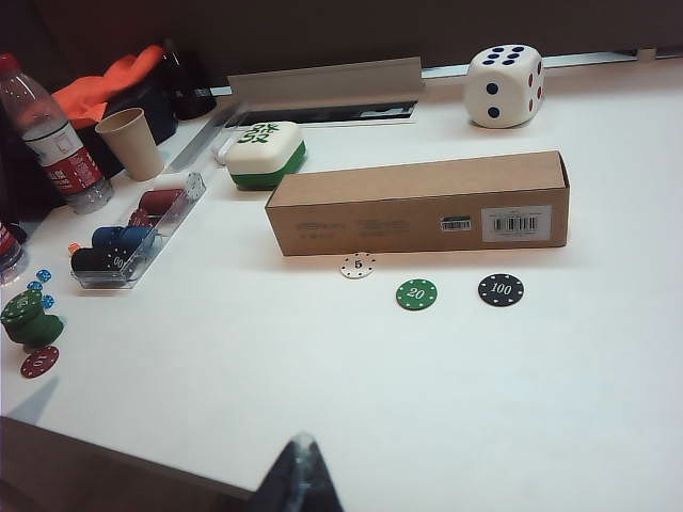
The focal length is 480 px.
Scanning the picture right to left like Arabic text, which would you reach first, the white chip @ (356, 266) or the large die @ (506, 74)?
The large die
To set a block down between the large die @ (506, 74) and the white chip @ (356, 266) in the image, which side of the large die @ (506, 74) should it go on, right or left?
Left
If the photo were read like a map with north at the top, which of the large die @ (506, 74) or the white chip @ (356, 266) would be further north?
The large die
